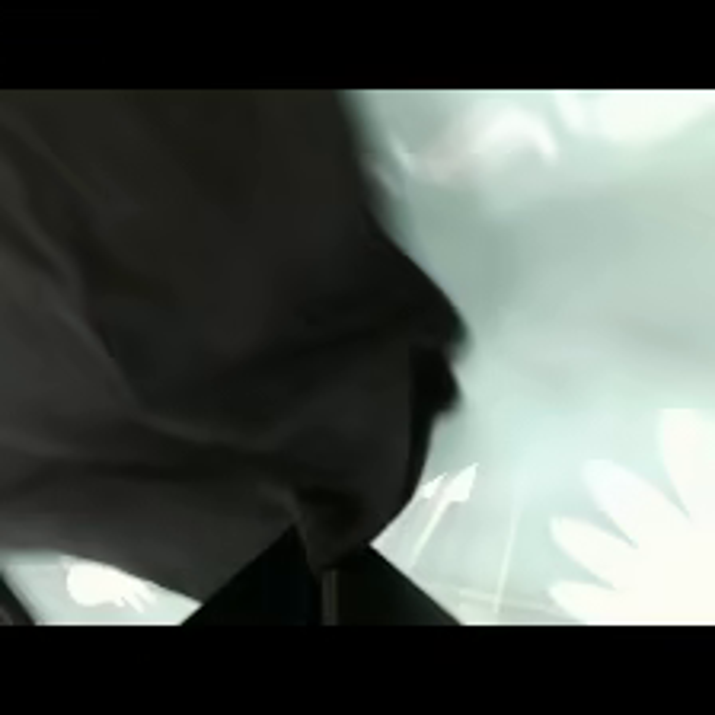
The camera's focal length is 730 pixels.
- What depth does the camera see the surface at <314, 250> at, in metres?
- 0.180 metres
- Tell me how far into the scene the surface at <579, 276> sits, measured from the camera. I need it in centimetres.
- 15.2 centimetres
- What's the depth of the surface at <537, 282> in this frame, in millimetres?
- 159 millimetres
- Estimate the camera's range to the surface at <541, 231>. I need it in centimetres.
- 15.2 centimetres
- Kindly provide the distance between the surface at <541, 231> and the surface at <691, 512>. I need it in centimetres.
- 7.4 centimetres
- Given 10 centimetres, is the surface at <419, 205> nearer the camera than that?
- no
